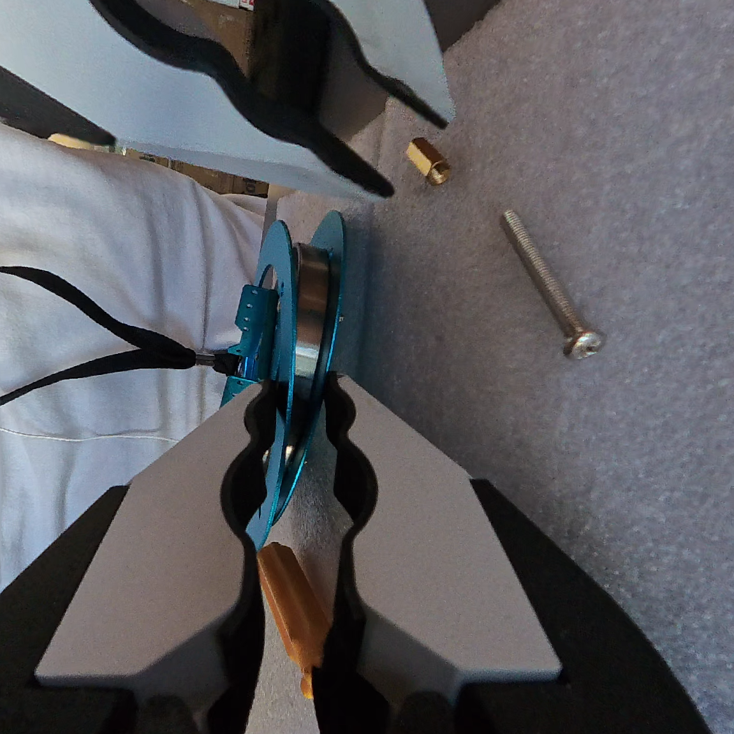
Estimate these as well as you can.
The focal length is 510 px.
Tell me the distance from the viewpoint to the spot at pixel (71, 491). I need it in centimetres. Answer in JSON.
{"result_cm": 30.5}
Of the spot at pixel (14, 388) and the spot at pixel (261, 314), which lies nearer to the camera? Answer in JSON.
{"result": "spot at pixel (261, 314)"}
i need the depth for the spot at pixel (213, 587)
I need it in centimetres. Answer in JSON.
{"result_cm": 6.9}
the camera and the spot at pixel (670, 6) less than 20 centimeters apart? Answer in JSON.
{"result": true}
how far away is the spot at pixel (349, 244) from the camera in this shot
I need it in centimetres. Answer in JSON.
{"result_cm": 19.9}
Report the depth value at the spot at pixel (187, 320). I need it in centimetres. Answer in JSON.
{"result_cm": 34.7}
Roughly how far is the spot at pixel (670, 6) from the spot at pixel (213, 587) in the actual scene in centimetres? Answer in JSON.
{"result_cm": 11.3}
